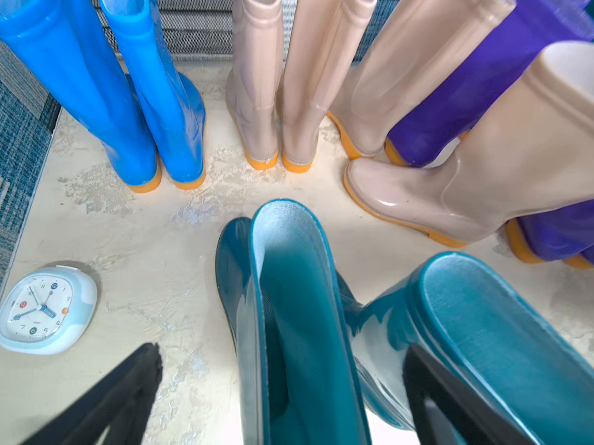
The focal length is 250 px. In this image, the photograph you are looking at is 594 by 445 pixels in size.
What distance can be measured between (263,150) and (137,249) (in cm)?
24.6

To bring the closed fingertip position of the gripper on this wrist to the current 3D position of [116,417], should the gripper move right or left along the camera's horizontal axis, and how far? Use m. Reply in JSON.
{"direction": "left", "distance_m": 0.048}

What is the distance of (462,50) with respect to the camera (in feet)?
0.96

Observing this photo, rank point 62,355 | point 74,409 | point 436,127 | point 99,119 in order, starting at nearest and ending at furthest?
point 74,409
point 99,119
point 62,355
point 436,127

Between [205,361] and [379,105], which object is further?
[379,105]

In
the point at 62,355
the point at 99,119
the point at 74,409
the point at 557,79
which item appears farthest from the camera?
the point at 62,355

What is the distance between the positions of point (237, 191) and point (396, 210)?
0.27m

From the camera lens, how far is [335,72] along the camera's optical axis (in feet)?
0.92

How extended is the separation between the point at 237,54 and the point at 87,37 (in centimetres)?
15.0

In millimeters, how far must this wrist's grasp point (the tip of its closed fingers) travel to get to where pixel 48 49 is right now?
285

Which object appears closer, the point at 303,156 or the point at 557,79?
the point at 557,79

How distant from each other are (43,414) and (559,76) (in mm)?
621

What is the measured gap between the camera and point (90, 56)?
23.5cm

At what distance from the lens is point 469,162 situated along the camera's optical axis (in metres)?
0.32

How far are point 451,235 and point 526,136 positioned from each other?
19.1 cm

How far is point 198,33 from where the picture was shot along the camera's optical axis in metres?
0.48

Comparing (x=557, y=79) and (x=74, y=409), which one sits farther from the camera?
(x=557, y=79)

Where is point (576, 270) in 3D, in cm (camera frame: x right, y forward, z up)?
(49.0, 47.0, -7.9)

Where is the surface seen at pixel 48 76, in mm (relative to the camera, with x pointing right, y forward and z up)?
(-217, 201, 119)

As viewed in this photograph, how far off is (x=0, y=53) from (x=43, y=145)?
0.15 metres

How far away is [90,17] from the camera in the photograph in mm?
251

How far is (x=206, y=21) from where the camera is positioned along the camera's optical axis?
1.527 ft

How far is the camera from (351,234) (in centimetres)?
43.2

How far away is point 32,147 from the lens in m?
0.43

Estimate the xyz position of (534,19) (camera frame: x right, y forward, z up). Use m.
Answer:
(0.241, 0.264, 0.194)

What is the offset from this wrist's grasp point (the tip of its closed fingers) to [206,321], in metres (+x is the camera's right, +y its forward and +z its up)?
(-0.123, 0.252, -0.083)

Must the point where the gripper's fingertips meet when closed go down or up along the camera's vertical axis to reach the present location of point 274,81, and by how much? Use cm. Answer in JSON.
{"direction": "up", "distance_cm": 20.3}
